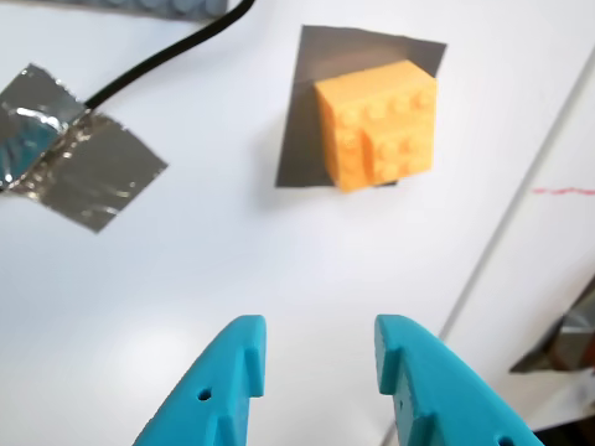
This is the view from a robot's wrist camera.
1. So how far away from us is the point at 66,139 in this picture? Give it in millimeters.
Close to 129 mm.
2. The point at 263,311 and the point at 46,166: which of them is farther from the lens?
the point at 263,311
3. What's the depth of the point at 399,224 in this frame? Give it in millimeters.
I'd estimate 192 mm.
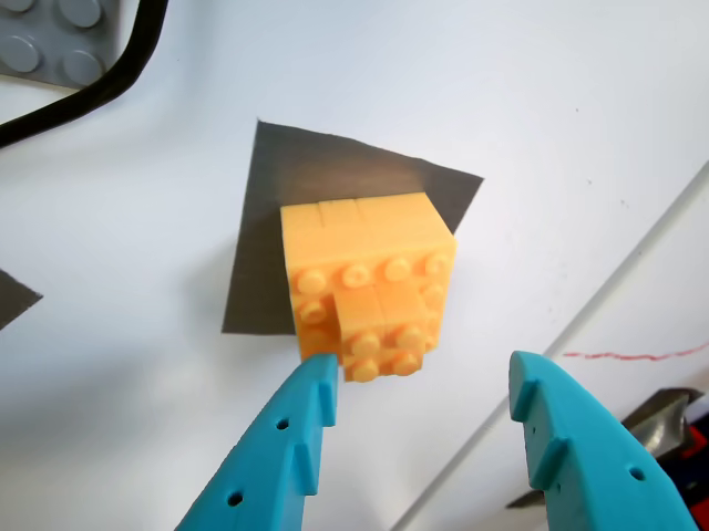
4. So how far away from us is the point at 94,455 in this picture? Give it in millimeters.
Close to 125 mm.
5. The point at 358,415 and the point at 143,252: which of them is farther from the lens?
the point at 358,415
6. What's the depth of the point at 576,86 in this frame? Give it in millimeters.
I'd estimate 82 mm.
